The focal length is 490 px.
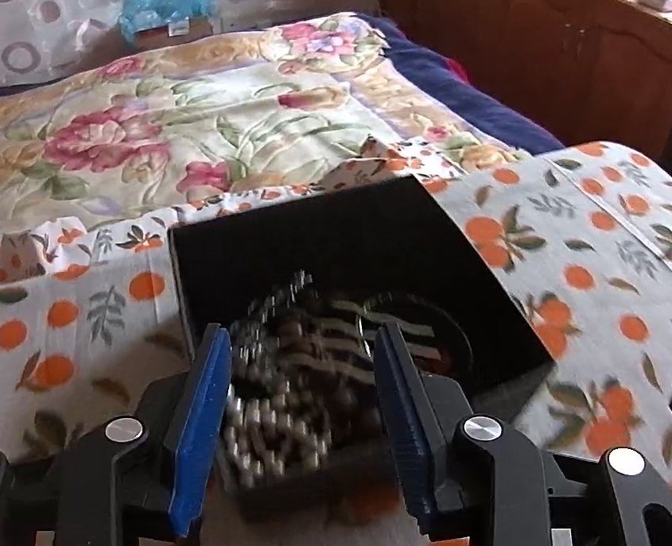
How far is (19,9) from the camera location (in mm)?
1358

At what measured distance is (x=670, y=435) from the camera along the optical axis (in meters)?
0.20

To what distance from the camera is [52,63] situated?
5.155ft

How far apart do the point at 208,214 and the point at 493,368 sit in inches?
22.66

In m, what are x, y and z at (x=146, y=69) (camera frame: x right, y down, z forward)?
(-0.483, -0.514, 1.106)

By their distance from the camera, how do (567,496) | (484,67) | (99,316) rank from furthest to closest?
(484,67), (99,316), (567,496)

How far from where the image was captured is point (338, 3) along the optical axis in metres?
1.93

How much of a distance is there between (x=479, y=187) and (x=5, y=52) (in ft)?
6.34

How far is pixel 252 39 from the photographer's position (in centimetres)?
120.4

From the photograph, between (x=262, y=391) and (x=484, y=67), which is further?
(x=484, y=67)

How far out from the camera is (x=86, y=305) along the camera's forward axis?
9.89 inches

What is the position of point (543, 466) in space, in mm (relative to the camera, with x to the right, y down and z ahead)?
(34, 32, 70)

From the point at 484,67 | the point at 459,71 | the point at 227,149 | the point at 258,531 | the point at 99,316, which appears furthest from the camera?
the point at 484,67

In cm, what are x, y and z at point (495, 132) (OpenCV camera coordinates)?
(32.5, -27.5, 92.0)

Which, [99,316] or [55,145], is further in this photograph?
[55,145]

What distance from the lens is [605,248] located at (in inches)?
11.59

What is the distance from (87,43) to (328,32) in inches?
41.09

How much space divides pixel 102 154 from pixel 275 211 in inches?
30.86

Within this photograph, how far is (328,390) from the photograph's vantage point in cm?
20.3

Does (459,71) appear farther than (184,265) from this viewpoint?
Yes

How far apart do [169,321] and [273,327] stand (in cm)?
6.4

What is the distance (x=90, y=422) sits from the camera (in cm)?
20.5

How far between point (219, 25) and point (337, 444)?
1.91 metres
